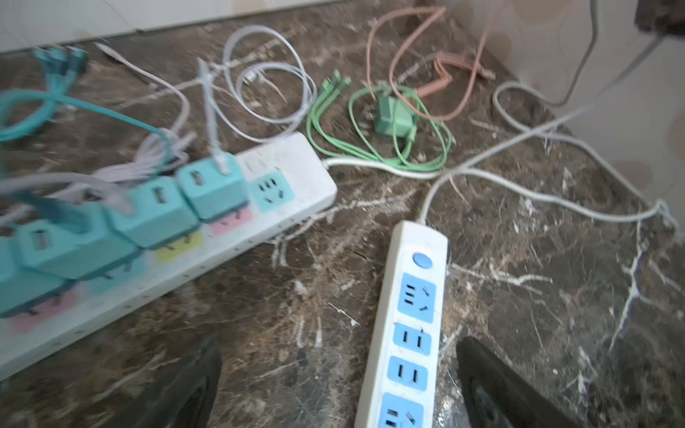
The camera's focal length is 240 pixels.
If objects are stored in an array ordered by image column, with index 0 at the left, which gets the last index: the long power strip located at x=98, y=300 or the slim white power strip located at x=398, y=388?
The slim white power strip.
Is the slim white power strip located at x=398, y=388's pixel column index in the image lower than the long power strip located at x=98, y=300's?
No.
